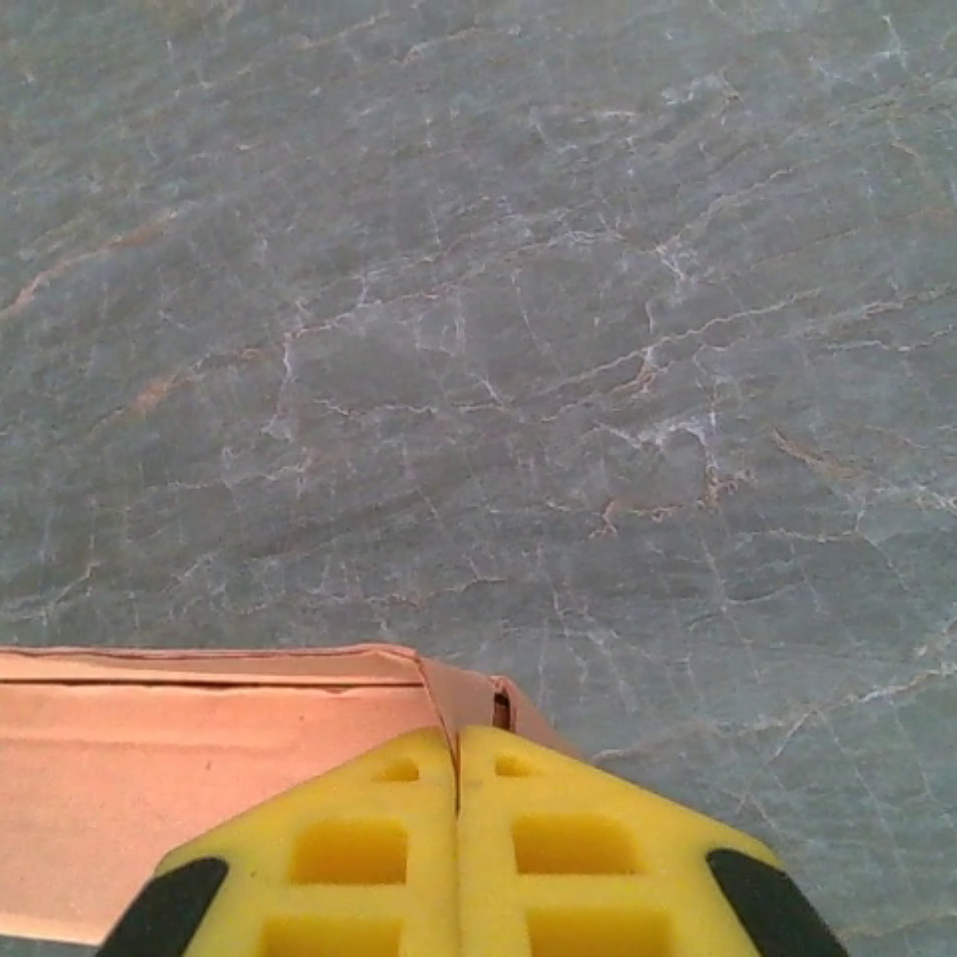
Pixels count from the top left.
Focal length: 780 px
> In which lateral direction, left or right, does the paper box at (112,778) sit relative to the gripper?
Left.
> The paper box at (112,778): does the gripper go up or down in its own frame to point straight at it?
Down.
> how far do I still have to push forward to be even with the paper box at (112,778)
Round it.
2 centimetres.
